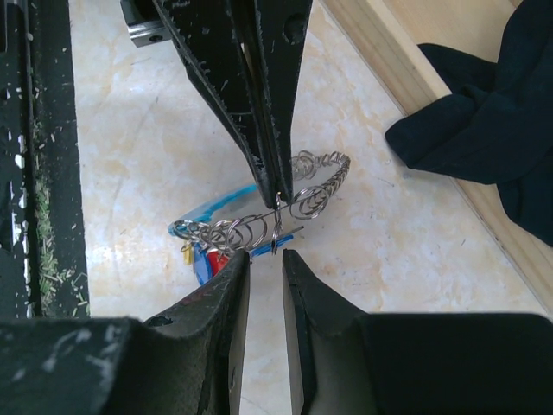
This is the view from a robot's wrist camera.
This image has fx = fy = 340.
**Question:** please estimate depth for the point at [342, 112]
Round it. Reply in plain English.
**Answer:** Estimated at 35 cm.

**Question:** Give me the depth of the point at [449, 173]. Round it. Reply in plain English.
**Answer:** Around 32 cm.

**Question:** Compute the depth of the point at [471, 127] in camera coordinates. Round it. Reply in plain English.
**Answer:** About 28 cm from the camera.

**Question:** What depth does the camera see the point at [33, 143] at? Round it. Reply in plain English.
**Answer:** I'd say 30 cm.

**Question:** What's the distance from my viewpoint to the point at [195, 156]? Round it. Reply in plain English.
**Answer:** That's 31 cm.

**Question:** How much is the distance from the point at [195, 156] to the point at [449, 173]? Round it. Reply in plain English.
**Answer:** Straight line: 24 cm.

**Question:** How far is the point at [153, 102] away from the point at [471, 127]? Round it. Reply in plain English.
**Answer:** Around 28 cm.

